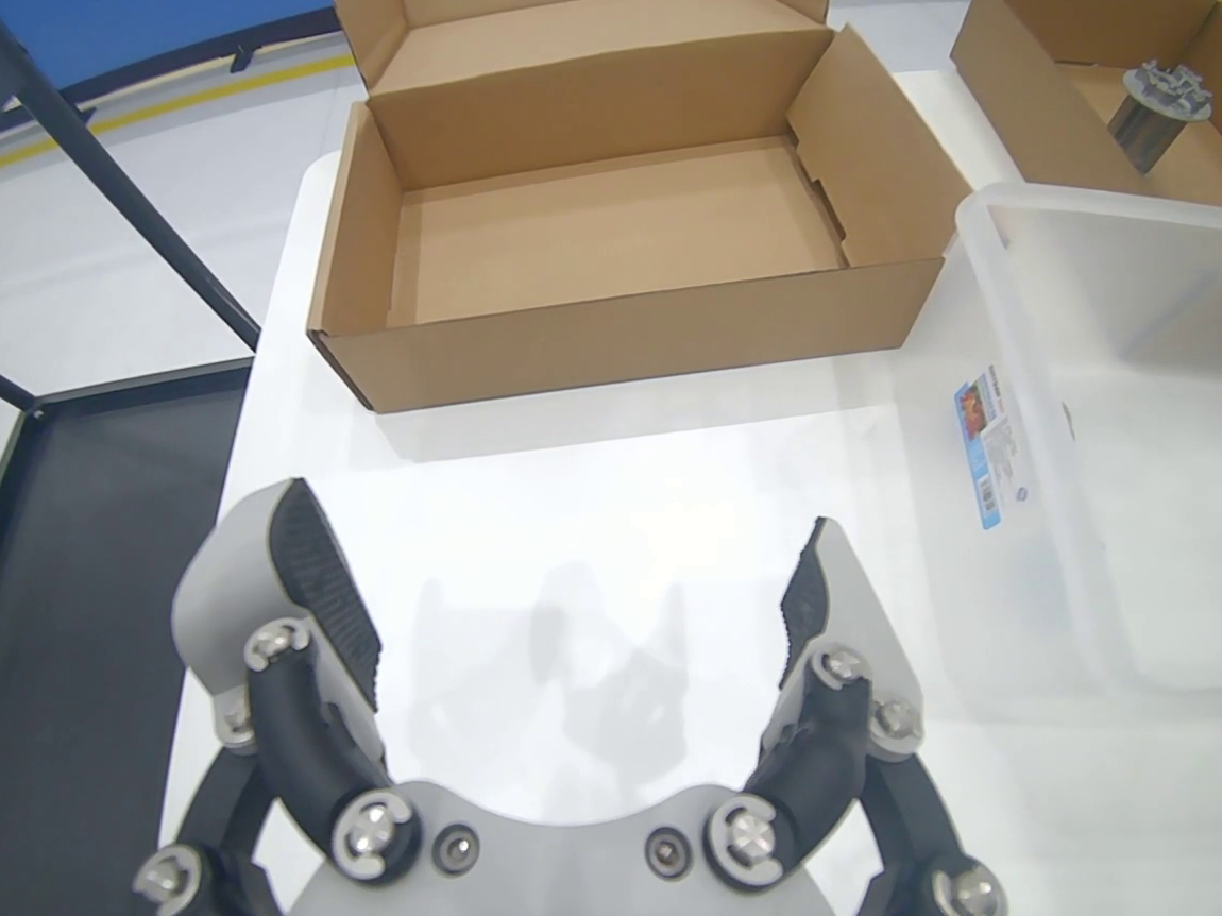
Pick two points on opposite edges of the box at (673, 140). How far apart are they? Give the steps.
Actual size ~ 31.0 cm
Edge pixels: (338, 184), (913, 110)
Size in the image = sqrt((913 - 338)**2 + (184 - 110)**2) = 580 px
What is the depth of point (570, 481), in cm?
26.0
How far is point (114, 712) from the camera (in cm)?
40.6
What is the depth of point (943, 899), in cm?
6.1
